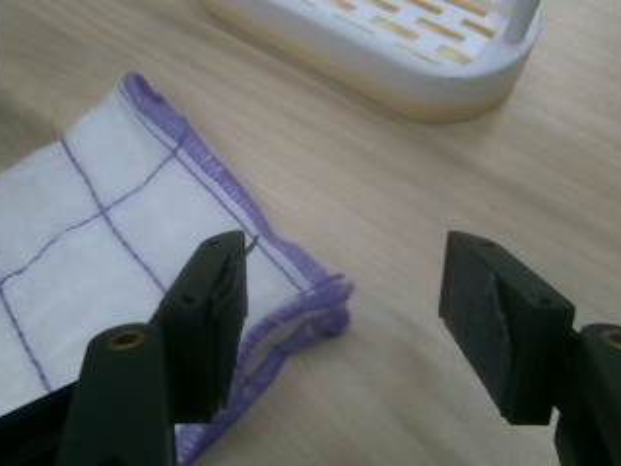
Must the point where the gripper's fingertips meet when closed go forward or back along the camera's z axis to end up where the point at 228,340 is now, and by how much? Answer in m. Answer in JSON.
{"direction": "back", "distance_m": 0.037}

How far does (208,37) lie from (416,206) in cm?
13.0

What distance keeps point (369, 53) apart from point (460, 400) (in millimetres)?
126

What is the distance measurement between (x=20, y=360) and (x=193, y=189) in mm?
85

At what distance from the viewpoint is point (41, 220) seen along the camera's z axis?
0.168m

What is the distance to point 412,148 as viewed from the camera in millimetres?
167

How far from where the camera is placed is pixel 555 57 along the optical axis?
17.9 centimetres

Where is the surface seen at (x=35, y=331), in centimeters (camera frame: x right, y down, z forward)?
(-9.8, 3.5, 14.8)

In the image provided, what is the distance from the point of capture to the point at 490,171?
16.0 centimetres

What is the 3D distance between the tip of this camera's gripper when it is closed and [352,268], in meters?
0.038

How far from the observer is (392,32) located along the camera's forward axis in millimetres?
176

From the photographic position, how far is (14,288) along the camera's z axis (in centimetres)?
15.7

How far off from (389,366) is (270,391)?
0.039 metres

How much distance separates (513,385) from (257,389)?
0.084 metres

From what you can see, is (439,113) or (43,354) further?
(439,113)

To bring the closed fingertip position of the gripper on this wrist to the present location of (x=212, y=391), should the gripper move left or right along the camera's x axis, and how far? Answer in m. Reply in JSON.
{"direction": "left", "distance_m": 0.024}

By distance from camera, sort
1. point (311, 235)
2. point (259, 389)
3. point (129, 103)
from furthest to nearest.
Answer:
point (129, 103)
point (311, 235)
point (259, 389)

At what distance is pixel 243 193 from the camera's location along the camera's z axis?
16.2 centimetres

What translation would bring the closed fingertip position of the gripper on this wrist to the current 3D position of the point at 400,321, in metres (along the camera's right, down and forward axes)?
(0.022, 0.023, 0.028)

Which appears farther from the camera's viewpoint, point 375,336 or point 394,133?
point 394,133

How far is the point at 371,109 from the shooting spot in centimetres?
17.6

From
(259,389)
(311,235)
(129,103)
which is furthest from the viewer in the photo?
(129,103)

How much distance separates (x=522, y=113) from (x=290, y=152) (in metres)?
0.095

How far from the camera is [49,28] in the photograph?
215 mm

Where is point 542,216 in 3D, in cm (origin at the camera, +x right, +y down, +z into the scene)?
(8.3, -0.6, 15.1)

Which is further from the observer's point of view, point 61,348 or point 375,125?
point 375,125

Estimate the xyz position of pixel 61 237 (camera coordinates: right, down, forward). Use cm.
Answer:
(-9.8, 0.2, 16.4)
